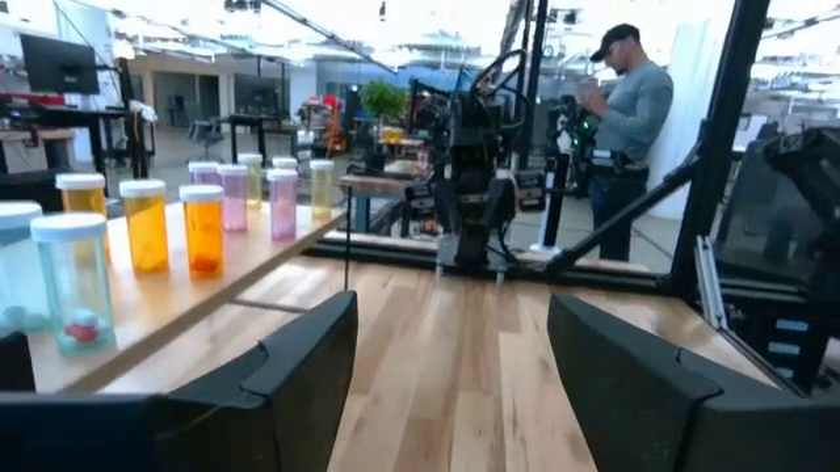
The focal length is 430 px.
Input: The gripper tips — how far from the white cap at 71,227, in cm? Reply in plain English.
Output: The white cap at 71,227 is located 18.1 cm from the end effector's fingertips.
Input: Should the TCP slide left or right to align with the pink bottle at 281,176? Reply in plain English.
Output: The lateral correction needed for the pink bottle at 281,176 is to the left.
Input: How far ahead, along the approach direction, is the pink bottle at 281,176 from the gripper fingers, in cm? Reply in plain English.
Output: Only counting the approach direction, the pink bottle at 281,176 is forward of the fingertip plane by 28.4 cm.
